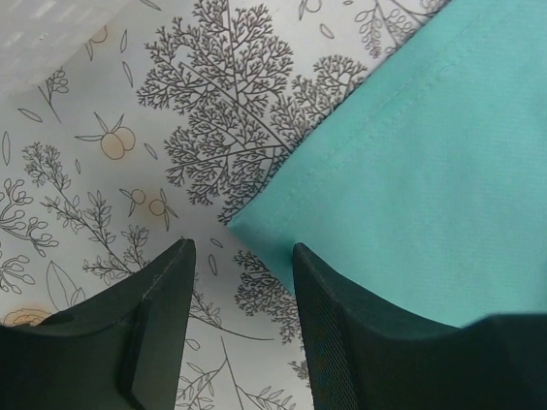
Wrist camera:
The lateral move that lines the hand up with the cloth near (424, 187) is 69 millimeters to the right.
Depth-wise, along the approach, the cloth near (424, 187) lies in front of the fingers by 15 millimeters.
